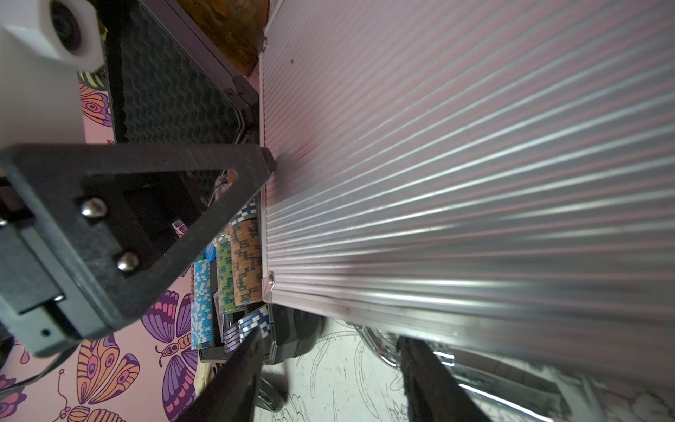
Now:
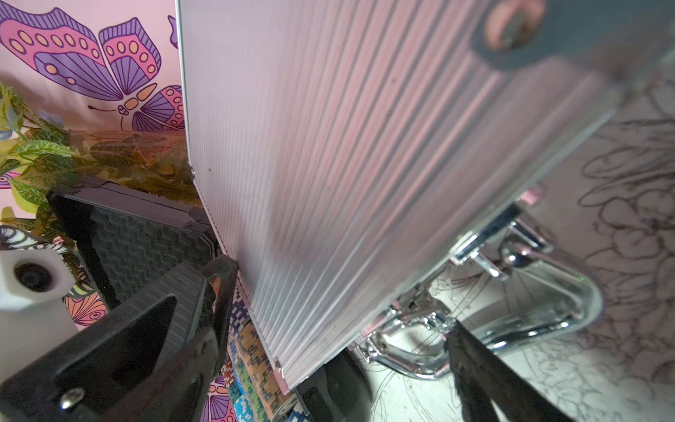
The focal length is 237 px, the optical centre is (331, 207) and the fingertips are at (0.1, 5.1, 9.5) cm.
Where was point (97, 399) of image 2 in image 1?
[116, 225]
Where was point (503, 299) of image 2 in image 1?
[496, 361]
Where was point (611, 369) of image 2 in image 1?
out of view
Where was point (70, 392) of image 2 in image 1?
[94, 201]
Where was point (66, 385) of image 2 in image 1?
[93, 193]
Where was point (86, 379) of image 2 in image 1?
[111, 198]
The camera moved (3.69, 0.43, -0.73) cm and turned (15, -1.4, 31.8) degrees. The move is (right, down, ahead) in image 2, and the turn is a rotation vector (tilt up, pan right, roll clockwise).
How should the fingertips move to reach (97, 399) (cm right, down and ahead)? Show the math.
Same point in image 1: (116, 225)
Lens distortion: small
With the camera's turn undone = (116, 225) rotated by (-15, 1.4, -31.8) degrees = (164, 410)
Shift in x = 164 - 97 = 67 px
Pixels from centre = 164 - 331 = -167 px
Depth = (focal length · move right - pixels from centre · move ahead) / shift = (237 · 3.69 - (-167) · (-0.73)) / 67 = (874.53 - 121.91) / 67 = 752.62 / 67 = 11.2 cm
Right of the camera ≈ -11.1 cm
Down from the camera ≈ 8.5 cm
Offset = (right, down, depth) - fingertips = (-11.1, 8.5, 11.2) - (0.1, 5.1, 9.5) = (-11.2, 3.4, 1.7) cm
Between the fingers? no
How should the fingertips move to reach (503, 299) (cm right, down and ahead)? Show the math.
Same point in image 1: (496, 361)
Lens distortion: small, but non-square pixels can throw off triangulation
Estimated depth ≈ 10.1 cm
Right of the camera ≈ 7.4 cm
Down from the camera ≈ 3.7 cm
Offset = (right, down, depth) - fingertips = (7.4, 3.7, 10.1) - (0.1, 5.1, 9.5) = (7.3, -1.4, 0.6) cm
Between the fingers? no
